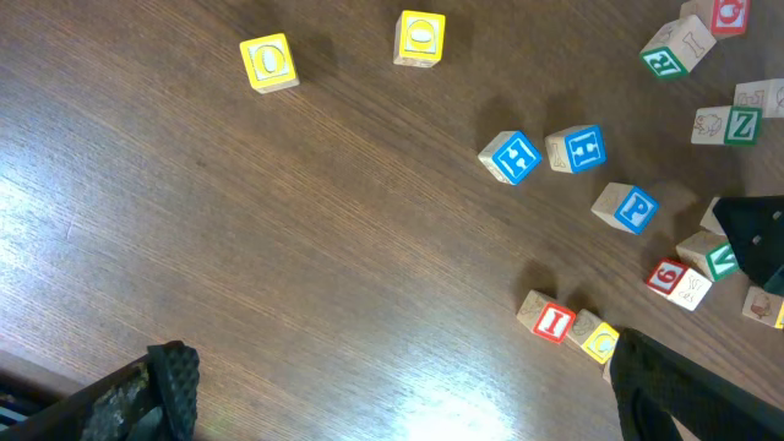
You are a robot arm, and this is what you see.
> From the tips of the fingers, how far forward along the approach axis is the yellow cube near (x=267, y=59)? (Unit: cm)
around 21.2 centimeters
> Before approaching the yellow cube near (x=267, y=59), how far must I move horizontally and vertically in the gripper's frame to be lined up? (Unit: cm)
8.2 centimeters left, then 5.3 centimeters up
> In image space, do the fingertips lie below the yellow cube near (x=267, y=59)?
yes
